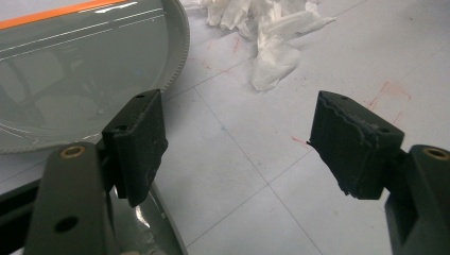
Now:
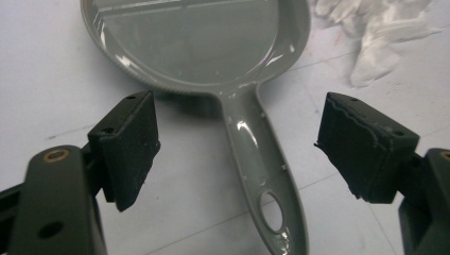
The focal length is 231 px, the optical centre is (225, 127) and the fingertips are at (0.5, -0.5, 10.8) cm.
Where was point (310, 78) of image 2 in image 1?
[211, 93]
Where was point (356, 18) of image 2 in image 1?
[249, 21]
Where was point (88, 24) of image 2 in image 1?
out of view
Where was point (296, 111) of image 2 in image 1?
[199, 133]
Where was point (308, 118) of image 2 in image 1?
[214, 138]
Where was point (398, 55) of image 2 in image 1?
[297, 50]
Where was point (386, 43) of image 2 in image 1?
[281, 40]
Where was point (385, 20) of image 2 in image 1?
[273, 18]
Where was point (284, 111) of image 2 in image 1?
[186, 136]
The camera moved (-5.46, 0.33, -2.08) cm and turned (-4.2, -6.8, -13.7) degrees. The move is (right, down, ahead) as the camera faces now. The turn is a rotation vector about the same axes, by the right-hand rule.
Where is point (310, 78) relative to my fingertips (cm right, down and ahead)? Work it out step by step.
Match in image 1: (211, 93)
Lens distortion: small
Corrected for the turn = (211, 93) rotated by (4.2, 6.8, 13.7) degrees = (249, 76)
Parallax in x = 249 − 310 = -61 px
Pixels from centre = 249 − 225 = 24 px
Depth = (focal length × move right − pixels from centre × move ahead) / parallax = (231 × (-5.46) − 24 × (-2.08)) / (-61) = (-1261.26 − (-49.92)) / (-61) = -1211.34 / (-61) = 19.9 cm
Right of the camera = (x − centre x) × depth / focal length = (310 − 225) × 19.9 / 231 = 7.3 cm
Down from the camera = (y − centre y) × depth / focal length = (78 − 127) × 19.9 / 231 = -4.2 cm
Offset = (right, down, depth) − fingertips = (7.3, -4.2, 19.9) − (0.5, -0.5, 10.8) = (6.8, -3.7, 9.1) cm
Would the fingertips close on that exact spot? no
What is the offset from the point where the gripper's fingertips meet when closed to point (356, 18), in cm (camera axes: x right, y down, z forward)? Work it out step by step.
Match in image 1: (249, 21)
Lens distortion: small
Corrected for the turn = (249, 21) rotated by (4.2, 6.8, 13.7) degrees = (307, 9)
Parallax in x = 307 − 356 = -49 px
Pixels from centre = 307 − 225 = 82 px
Depth = (focal length × move right − pixels from centre × move ahead) / parallax = (231 × (-5.46) − 82 × (-2.08)) / (-49) = (-1261.26 − (-170.56)) / (-49) = -1090.7 / (-49) = 22.3 cm
Right of the camera ≈ 12.8 cm
Down from the camera ≈ -10.6 cm
Offset = (right, down, depth) − fingertips = (12.8, -10.6, 22.3) − (0.5, -0.5, 10.8) = (12.3, -10.1, 11.5) cm
Would the fingertips close on that exact spot? no
